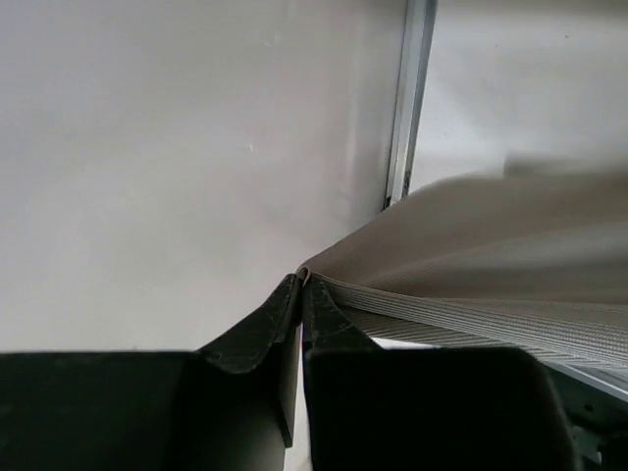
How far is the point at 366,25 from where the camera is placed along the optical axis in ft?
0.977

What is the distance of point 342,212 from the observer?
38.1cm

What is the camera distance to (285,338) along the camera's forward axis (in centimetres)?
9.0

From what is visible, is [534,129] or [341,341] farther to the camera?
[534,129]

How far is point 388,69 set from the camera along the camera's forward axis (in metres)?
0.331

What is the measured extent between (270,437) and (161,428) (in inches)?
1.68

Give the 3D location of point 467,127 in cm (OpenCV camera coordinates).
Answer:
(11.5, -8.7, 29.1)

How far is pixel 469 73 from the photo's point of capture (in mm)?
275

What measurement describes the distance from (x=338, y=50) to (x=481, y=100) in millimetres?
111

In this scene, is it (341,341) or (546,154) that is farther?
(546,154)

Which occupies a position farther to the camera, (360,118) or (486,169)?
(360,118)

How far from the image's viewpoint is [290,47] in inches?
10.20

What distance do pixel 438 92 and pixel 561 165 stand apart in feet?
0.338

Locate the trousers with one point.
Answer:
[491, 255]

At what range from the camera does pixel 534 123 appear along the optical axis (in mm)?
262

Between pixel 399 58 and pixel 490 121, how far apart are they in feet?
0.331

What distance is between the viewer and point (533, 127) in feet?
0.863

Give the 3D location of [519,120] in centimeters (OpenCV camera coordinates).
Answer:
(14.2, -8.5, 26.7)
